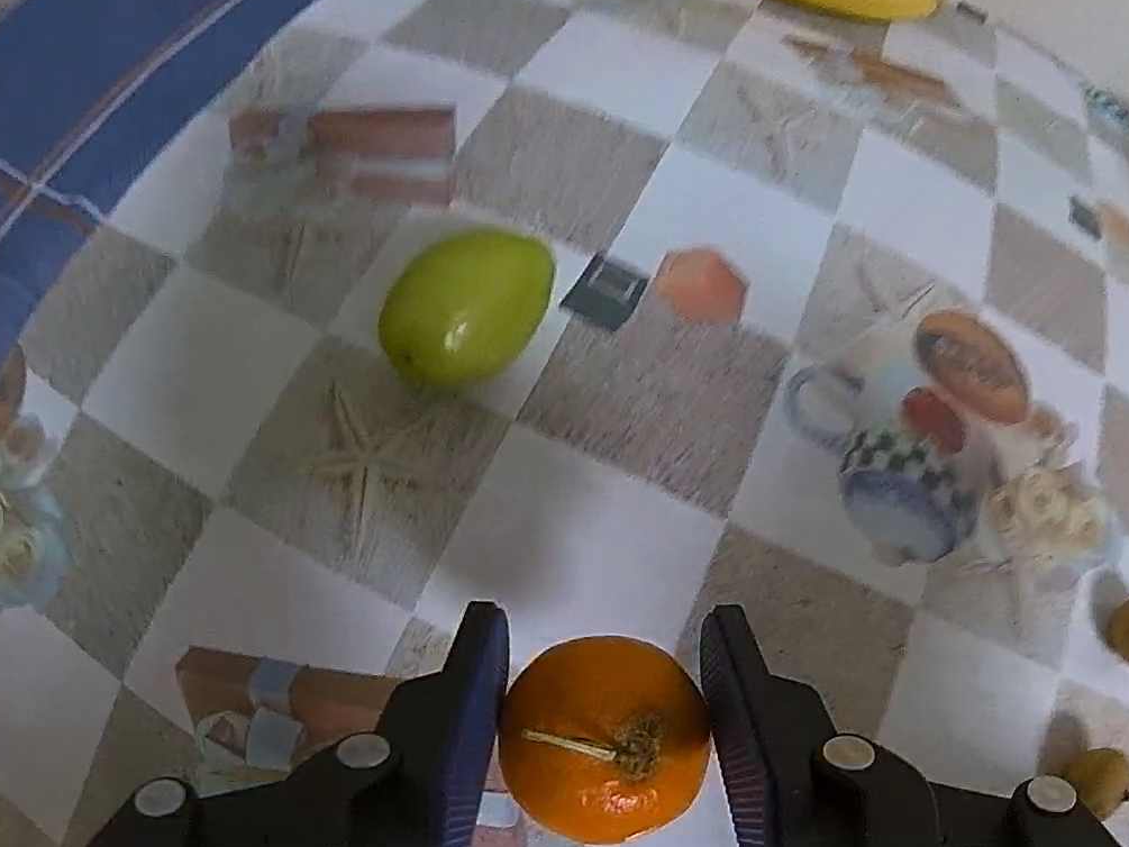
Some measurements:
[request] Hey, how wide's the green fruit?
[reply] around 4.1 centimeters
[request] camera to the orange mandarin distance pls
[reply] around 9.7 centimeters
